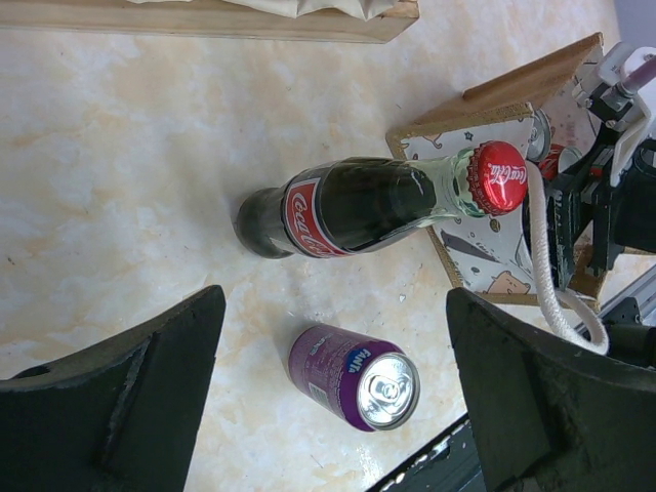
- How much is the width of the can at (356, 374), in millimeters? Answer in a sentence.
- The can at (356, 374) is roughly 61 mm across.
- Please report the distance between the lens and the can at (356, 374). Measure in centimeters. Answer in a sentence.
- Measured from the camera, the can at (356, 374) is 27.0 cm away.
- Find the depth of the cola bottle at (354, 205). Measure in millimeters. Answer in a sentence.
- Along the camera's viewing axis, the cola bottle at (354, 205) is 201 mm out.
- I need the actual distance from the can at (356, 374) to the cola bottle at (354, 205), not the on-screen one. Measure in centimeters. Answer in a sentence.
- Taking depth into account, the can at (356, 374) and the cola bottle at (354, 205) are 12.7 cm apart.
